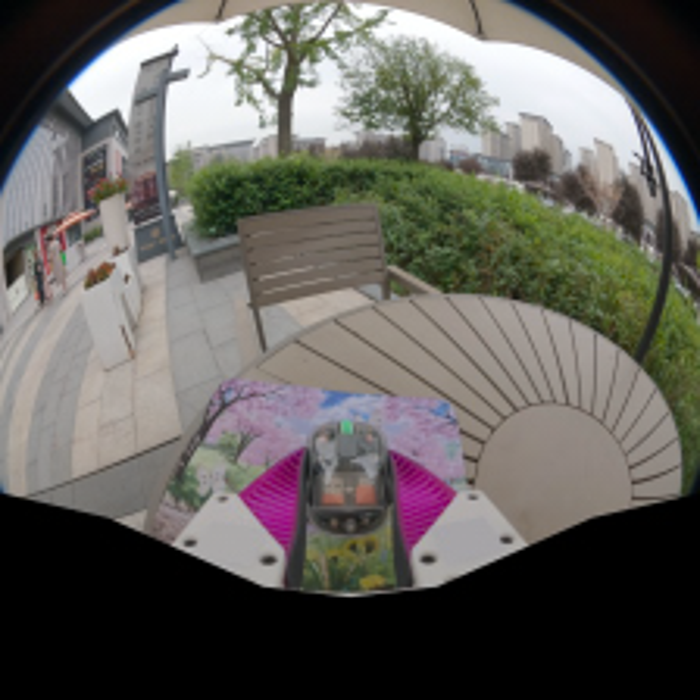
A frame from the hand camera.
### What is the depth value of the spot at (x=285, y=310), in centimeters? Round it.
206cm, roughly.

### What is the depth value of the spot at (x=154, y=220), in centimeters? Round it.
341cm, roughly.

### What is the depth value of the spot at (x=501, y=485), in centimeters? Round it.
20cm, roughly.

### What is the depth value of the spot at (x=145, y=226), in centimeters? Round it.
334cm, roughly.

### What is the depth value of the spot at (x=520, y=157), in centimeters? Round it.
429cm, roughly.

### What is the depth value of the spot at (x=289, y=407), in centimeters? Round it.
28cm, roughly.

